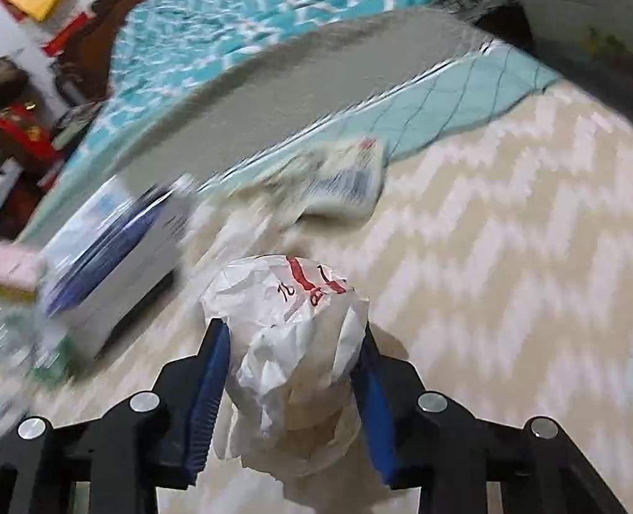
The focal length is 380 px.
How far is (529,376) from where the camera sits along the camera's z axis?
11.5cm

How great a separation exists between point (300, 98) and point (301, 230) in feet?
0.60

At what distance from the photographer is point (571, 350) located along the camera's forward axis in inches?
4.40

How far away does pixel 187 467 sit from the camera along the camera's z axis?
6.2cm

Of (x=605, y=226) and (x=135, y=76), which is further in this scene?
(x=135, y=76)

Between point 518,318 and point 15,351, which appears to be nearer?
point 518,318

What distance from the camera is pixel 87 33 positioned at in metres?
1.68

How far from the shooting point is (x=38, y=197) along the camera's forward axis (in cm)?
178.5

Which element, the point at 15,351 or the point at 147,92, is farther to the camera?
the point at 147,92

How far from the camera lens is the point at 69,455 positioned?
59mm

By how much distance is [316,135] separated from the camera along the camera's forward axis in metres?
0.28

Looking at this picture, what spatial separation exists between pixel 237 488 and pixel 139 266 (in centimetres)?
14.6

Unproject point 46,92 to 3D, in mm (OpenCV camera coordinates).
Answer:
(-1678, -1027, 1798)

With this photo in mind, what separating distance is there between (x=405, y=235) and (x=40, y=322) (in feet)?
0.86

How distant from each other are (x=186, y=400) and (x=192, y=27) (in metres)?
1.54

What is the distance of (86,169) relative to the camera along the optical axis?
0.55 m

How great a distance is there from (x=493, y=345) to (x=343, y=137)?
0.18 m

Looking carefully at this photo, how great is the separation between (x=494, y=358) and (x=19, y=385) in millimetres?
371

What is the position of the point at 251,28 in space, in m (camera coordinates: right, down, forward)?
(-0.112, -0.416, 0.604)

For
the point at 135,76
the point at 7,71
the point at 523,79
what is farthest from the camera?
the point at 7,71

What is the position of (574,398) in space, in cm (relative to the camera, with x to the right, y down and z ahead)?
(8.8, 4.8, 10.2)

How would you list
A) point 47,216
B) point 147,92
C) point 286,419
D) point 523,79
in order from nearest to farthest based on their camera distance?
point 286,419, point 523,79, point 47,216, point 147,92

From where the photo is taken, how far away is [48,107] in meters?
1.86
